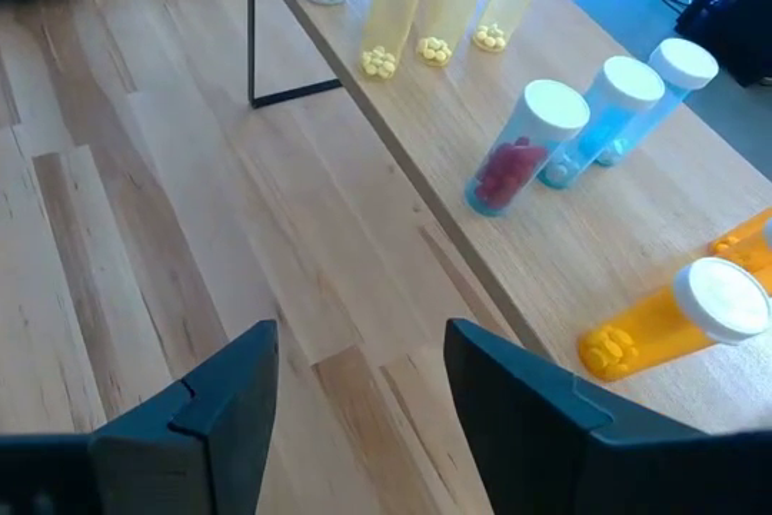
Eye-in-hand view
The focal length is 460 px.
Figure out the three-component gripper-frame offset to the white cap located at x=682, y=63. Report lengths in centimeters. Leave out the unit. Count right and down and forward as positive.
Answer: 14, -6, 12
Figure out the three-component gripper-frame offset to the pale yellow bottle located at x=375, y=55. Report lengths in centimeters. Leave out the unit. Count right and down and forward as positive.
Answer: 2, -7, 18
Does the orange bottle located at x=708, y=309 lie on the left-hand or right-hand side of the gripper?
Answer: right
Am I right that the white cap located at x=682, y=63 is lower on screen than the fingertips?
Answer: no
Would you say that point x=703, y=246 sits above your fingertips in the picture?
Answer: yes
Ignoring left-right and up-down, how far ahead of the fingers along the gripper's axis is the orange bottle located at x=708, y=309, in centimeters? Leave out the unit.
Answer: 3
